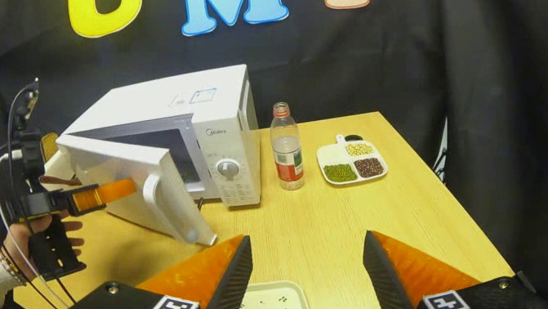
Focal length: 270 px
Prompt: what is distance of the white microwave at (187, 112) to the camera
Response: roughly 0.444 m

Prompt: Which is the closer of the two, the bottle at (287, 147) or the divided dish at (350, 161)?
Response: the bottle

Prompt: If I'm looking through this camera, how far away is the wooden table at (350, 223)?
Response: roughly 0.473 m

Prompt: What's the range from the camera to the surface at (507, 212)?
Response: roughly 0.576 m

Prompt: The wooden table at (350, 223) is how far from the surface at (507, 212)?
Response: roughly 0.612 m

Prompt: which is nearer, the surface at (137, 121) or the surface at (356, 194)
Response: the surface at (137, 121)

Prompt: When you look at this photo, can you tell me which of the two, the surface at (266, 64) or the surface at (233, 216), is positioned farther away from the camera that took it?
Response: the surface at (266, 64)

